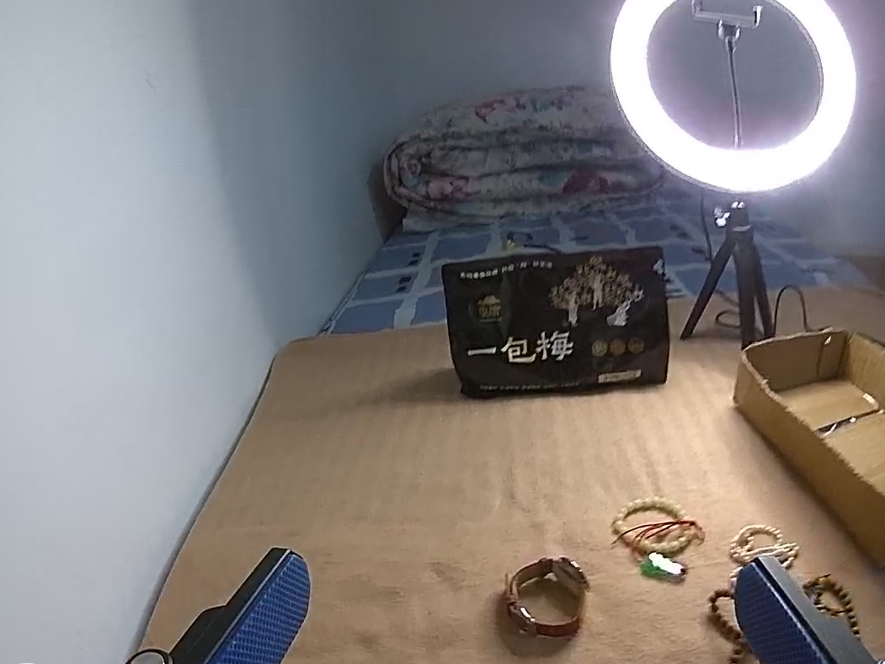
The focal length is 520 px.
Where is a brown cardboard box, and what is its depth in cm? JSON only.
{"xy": [882, 446], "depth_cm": 42.6}
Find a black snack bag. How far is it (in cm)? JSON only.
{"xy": [578, 320], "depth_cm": 54.8}
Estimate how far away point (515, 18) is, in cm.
126.3
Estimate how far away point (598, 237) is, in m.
1.071
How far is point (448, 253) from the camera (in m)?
1.092
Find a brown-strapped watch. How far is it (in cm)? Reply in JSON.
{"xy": [563, 571], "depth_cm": 35.9}
